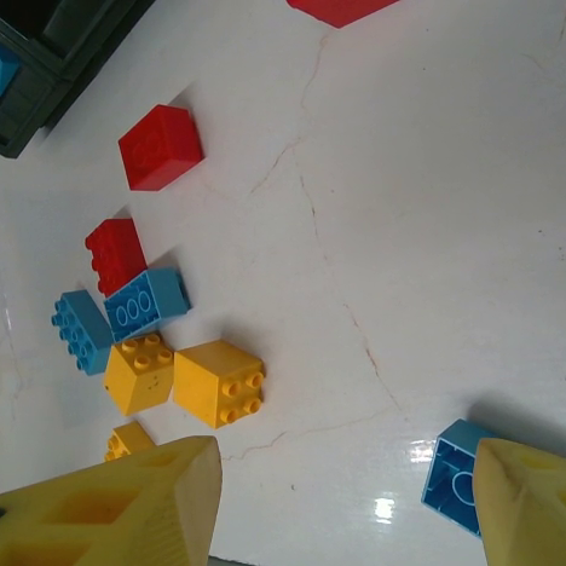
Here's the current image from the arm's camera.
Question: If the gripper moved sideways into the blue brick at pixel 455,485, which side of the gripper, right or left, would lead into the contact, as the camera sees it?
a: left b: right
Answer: b

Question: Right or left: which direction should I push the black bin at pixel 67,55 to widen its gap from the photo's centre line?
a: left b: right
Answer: a

